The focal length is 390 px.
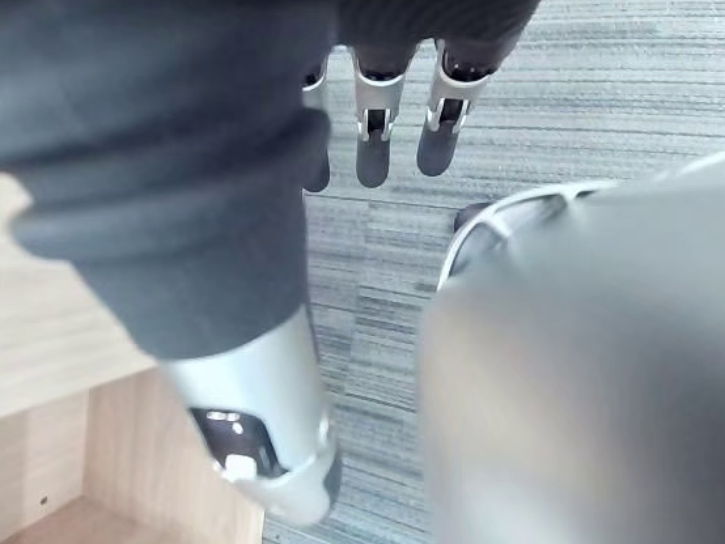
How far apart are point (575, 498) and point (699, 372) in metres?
0.060

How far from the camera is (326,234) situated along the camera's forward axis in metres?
0.651

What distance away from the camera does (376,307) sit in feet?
2.073

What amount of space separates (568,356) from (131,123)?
0.512 feet

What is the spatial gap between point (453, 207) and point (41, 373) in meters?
0.517

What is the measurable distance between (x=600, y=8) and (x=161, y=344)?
0.688 m

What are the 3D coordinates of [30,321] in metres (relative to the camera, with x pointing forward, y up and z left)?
(0.246, -0.033, 0.221)

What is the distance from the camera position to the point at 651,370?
14.5cm

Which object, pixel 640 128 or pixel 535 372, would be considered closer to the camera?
pixel 535 372

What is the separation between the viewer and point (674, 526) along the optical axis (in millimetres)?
116

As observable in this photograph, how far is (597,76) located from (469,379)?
1.846ft

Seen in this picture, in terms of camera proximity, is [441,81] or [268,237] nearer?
[268,237]

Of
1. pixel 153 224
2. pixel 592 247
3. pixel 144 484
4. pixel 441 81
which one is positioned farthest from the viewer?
pixel 144 484

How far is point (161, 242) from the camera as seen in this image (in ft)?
0.117

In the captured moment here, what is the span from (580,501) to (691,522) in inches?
1.12

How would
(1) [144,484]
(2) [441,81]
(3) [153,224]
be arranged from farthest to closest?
(1) [144,484]
(2) [441,81]
(3) [153,224]

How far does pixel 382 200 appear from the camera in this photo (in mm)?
623

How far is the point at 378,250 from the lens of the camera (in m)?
0.627

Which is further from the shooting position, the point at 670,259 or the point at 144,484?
the point at 144,484

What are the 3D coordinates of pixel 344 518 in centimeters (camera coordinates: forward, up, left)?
(65.6, -41.0, 3.1)

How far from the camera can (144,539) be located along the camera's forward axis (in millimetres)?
631

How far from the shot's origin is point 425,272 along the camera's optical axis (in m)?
0.609

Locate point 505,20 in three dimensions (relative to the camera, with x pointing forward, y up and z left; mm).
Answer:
(66, 41, -23)
